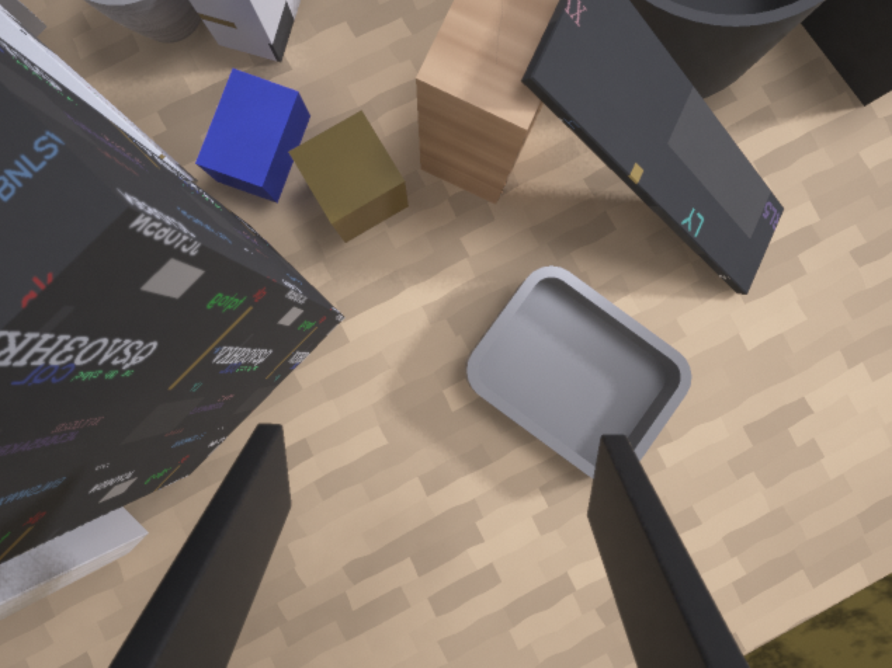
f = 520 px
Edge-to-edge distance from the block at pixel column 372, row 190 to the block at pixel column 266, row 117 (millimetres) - 9 millimetres
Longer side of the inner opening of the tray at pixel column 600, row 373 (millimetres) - 67 millimetres
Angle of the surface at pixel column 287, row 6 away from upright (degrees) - 0°
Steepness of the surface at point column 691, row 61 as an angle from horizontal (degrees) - 90°
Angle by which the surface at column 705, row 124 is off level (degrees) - 33°
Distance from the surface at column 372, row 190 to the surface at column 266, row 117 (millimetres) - 54 millimetres
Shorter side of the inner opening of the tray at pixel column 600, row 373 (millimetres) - 51 millimetres
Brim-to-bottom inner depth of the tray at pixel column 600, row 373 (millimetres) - 12 millimetres
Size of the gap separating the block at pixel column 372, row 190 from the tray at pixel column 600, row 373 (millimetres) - 57 millimetres
